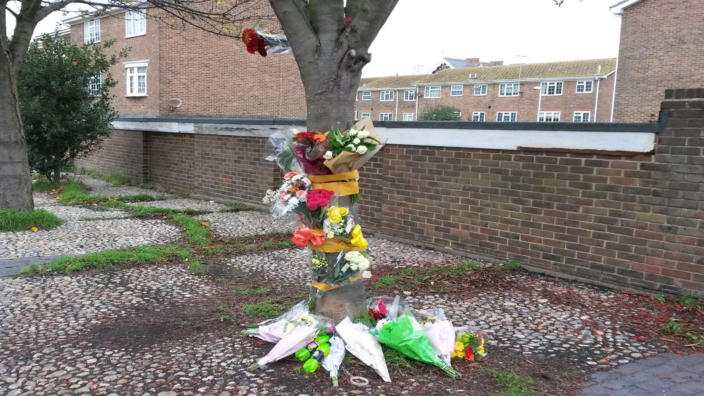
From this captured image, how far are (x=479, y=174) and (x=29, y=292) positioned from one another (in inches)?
213

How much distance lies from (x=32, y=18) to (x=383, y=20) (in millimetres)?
7618

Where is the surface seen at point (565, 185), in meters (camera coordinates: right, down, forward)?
(2.54, -0.15, 6.45)

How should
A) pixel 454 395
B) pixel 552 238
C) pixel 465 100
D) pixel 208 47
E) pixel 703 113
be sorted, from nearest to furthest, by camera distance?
pixel 454 395 → pixel 703 113 → pixel 552 238 → pixel 208 47 → pixel 465 100

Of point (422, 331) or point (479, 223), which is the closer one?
point (422, 331)

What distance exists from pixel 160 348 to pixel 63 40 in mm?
12658

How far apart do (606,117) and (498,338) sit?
5054 cm

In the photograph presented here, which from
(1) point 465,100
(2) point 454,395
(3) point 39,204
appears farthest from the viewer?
(1) point 465,100

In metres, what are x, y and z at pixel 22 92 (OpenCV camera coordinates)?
(-7.89, -2.53, 13.02)

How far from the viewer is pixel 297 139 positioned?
13.4 feet

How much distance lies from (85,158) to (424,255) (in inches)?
574

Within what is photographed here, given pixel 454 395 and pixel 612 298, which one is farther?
pixel 612 298

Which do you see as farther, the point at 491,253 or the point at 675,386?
the point at 491,253

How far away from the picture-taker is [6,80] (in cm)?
863

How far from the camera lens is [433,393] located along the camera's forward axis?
3475 millimetres

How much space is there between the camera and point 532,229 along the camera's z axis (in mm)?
6777

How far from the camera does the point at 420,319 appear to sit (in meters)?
4.29

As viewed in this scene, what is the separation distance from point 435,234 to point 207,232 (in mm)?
3606

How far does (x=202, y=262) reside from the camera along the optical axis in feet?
22.6

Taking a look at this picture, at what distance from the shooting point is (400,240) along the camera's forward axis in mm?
8406

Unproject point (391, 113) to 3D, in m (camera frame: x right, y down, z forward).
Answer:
(4.67, -9.96, 63.78)

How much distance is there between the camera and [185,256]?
7.04 m

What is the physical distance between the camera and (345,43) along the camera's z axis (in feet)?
13.9
